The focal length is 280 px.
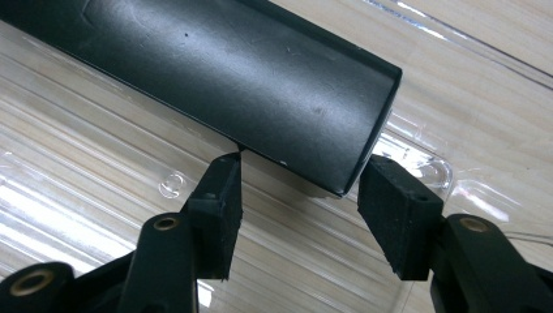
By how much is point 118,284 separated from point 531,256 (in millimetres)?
191

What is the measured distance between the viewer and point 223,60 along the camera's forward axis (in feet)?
0.33

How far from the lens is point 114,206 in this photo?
0.457 feet

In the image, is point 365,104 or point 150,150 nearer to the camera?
point 365,104

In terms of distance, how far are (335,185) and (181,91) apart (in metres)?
0.07

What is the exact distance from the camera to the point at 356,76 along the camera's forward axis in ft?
0.34

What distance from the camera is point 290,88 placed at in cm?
10.4

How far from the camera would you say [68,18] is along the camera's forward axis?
0.11m

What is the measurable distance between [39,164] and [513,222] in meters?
0.25

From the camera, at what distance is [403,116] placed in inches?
6.12

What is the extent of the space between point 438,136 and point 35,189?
21.0 centimetres

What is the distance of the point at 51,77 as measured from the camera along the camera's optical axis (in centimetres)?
14.7

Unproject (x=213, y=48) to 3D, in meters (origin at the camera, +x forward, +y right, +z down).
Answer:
(0.090, -0.020, -0.034)

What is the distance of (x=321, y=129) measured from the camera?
0.337 ft

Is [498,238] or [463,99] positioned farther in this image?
[463,99]

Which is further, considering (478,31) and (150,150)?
(478,31)

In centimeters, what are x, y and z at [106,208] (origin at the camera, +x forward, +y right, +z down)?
(13.9, -8.4, 2.6)
